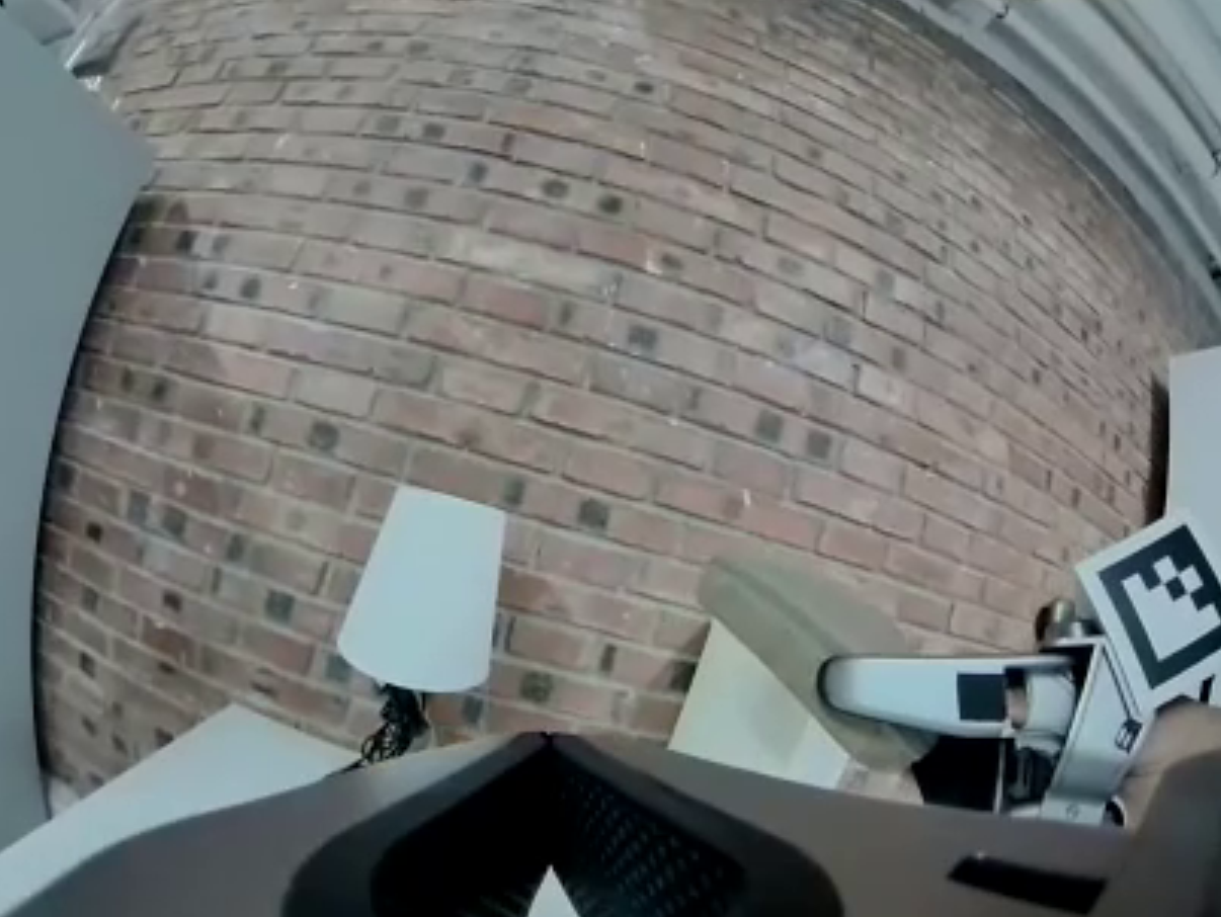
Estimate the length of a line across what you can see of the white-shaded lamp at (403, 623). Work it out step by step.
Actual size ~ 13.9 cm
Edges: (347, 617), (489, 634)
Size in pixels = sqrt((489 - 347)**2 + (634 - 617)**2) = 143 px
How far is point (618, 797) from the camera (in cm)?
7.9
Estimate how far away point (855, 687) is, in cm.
18.0
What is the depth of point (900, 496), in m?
0.604
